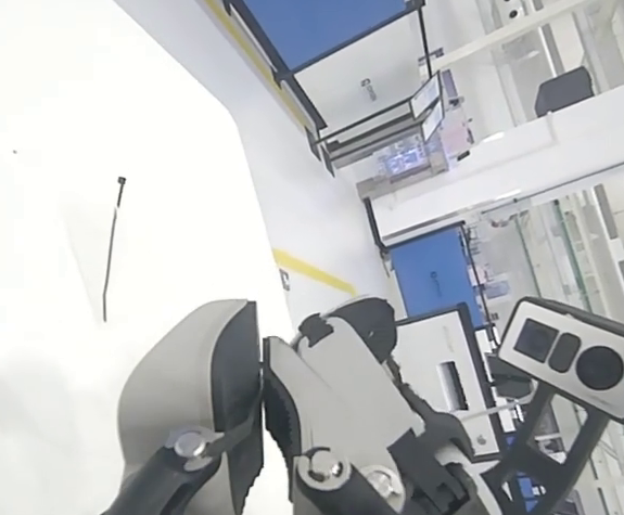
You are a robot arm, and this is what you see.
**Question:** Does pixel (385, 3) or pixel (560, 40) sit farther from the camera?
a: pixel (560, 40)
b: pixel (385, 3)
**Answer:** a

**Question:** how far apart pixel (124, 368) and pixel (309, 239)
a: 271 cm
b: 155 cm
**Answer:** a

**Question:** Which one is more in the foreground, pixel (309, 239) or pixel (149, 207)?
a: pixel (309, 239)
b: pixel (149, 207)
**Answer:** b

